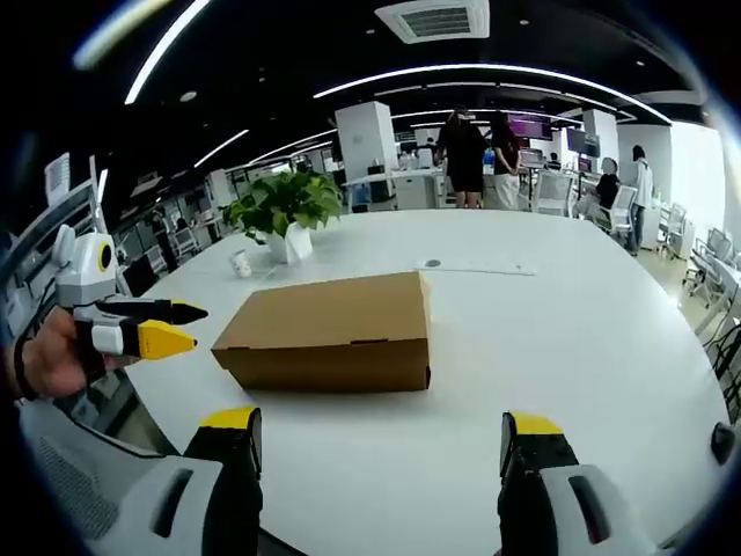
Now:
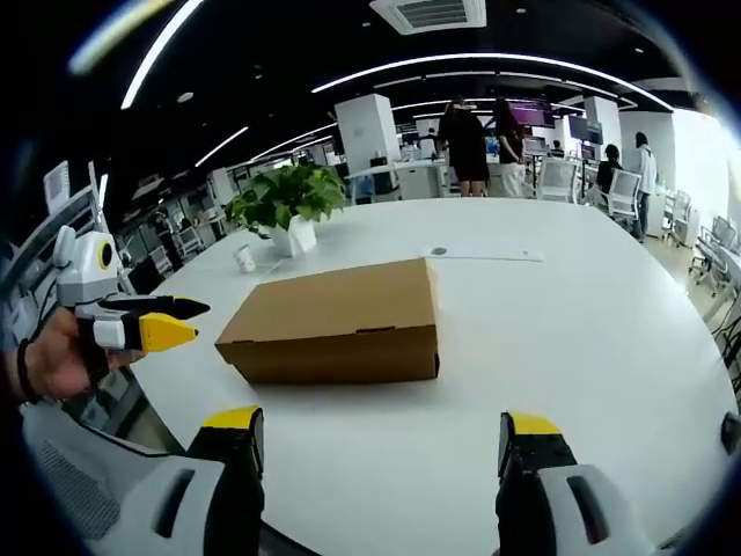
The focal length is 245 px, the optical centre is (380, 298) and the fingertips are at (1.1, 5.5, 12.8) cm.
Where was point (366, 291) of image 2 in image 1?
[361, 302]
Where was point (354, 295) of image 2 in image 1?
[349, 306]
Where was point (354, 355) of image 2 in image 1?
[349, 364]
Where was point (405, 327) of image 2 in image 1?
[397, 340]
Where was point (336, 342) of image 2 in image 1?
[331, 352]
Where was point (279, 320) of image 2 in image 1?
[275, 328]
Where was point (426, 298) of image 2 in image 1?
[419, 311]
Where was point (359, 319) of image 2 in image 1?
[354, 329]
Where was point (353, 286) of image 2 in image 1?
[348, 297]
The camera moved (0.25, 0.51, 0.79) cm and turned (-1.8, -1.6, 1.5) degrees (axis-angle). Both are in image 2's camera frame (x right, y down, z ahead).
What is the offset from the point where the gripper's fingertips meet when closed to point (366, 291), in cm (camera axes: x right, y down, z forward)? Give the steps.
In image 1: (361, 302)
Lens distortion: small
Corrected for the turn = (361, 302) rotated by (1.8, 1.6, -1.5) degrees = (368, 295)
Disparity in y = 295 - 291 = 4 px, too small to triangulate
Depth by eye: about 31.0 cm
Right of the camera = (x - centre x) * depth / focal length = (366 - 380) * 31.0 / 245 = -1.8 cm
Down from the camera = (y - centre y) * depth / focal length = (291 - 298) * 31.0 / 245 = -0.9 cm
From the fingertips = (right, down, depth) - fingertips = (-1.8, -0.9, 31.0) - (1.1, 5.5, 12.8) = (-2.9, -6.4, 18.2) cm
If I closed now, would that point be between the fingertips? no
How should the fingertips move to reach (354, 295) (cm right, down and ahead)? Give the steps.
In image 1: (349, 306)
Lens distortion: small
Corrected for the turn = (349, 306) rotated by (1.8, 1.6, -1.5) degrees = (356, 299)
Disparity in y = 299 - 295 = 4 px, too small to triangulate
Depth by eye: about 30.5 cm
Right of the camera = (x - centre x) * depth / focal length = (354 - 380) * 30.5 / 245 = -3.2 cm
Down from the camera = (y - centre y) * depth / focal length = (295 - 298) * 30.5 / 245 = -0.4 cm
From the fingertips = (right, down, depth) - fingertips = (-3.2, -0.4, 30.5) - (1.1, 5.5, 12.8) = (-4.3, -5.9, 17.7) cm
If I closed now, would that point be between the fingertips? no
